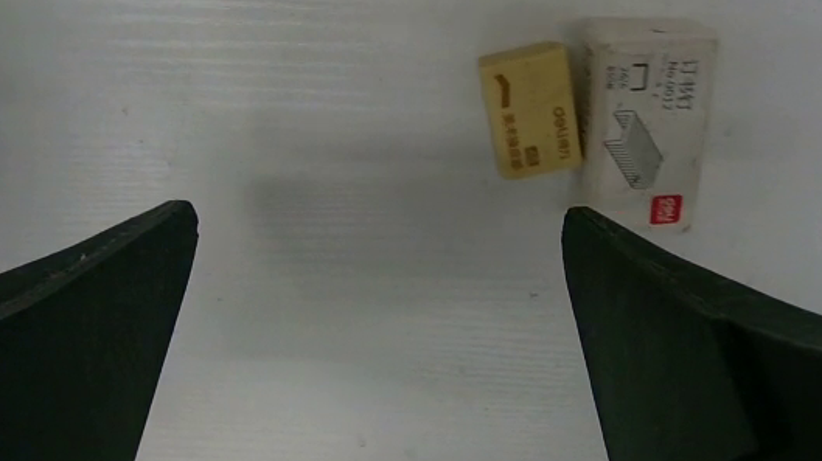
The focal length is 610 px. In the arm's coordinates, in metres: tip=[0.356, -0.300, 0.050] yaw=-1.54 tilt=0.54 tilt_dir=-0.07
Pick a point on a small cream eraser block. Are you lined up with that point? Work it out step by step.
Small cream eraser block: pixel (525, 86)
Where the gripper would land: (373, 175)
Error right in the picture ≈ 0.038 m
Error up in the picture ≈ 0.029 m
Picture right, in the arm's axes = (cos(yaw), sin(yaw)) = (cos(-1.54), sin(-1.54)) = (0.031, -1.000)
Picture up, in the arm's axes = (-sin(yaw), cos(yaw)) = (1.000, 0.031)
Move = error right × picture right + error up × picture up = 0.038 × (0.031, -1.000) + 0.029 × (1.000, 0.031) = (0.030, -0.037) m
New position = tip + move = (0.356, -0.300) + (0.030, -0.037) = (0.386, -0.337) m
Distance to move = √(0.030² + (-0.037)²) = 0.048 m
Lined up (within 0.02 m)? 0.048 ≥ 0.02, so no
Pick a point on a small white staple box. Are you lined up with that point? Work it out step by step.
Small white staple box: pixel (650, 65)
Where the gripper would land: (373, 175)
Error right in the picture ≈ 0.067 m
Error up in the picture ≈ 0.035 m
Picture right, in the arm's axes = (cos(yaw), sin(yaw)) = (cos(-1.54), sin(-1.54)) = (0.031, -1.000)
Picture up, in the arm's axes = (-sin(yaw), cos(yaw)) = (1.000, 0.031)
Move = error right × picture right + error up × picture up = 0.067 × (0.031, -1.000) + 0.035 × (1.000, 0.031) = (0.037, -0.066) m
New position = tip + move = (0.356, -0.300) + (0.037, -0.066) = (0.393, -0.366) m
Distance to move = √(0.037² + (-0.066)²) = 0.076 m
Lined up (within 0.02 m)? 0.076 ≥ 0.02, so no
